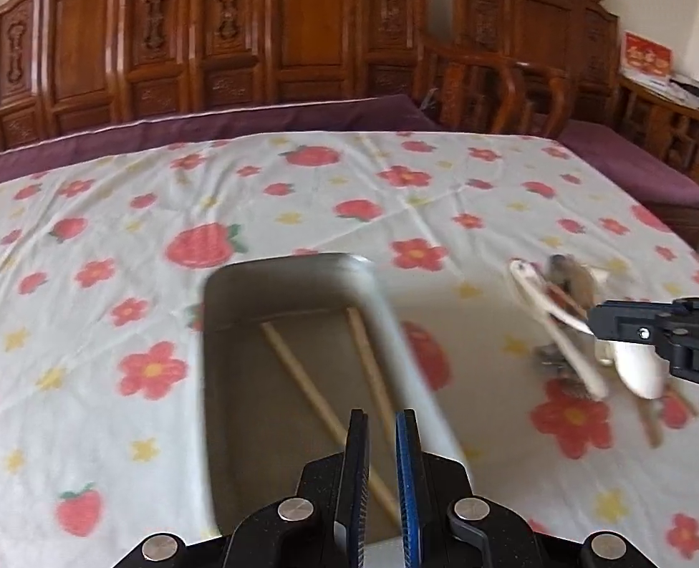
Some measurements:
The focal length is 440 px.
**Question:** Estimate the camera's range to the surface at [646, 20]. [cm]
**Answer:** Approx. 128.3 centimeters

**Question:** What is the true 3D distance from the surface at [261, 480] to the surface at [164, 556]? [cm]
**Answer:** Approx. 18.6 centimeters

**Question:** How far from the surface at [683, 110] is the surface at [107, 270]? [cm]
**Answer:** Approx. 157.4 centimeters

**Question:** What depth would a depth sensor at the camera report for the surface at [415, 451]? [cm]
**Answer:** Approx. 9.5 centimeters

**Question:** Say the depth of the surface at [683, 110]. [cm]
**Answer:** Approx. 104.9 centimeters

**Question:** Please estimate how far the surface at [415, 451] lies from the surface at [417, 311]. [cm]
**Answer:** Approx. 26.6 centimeters

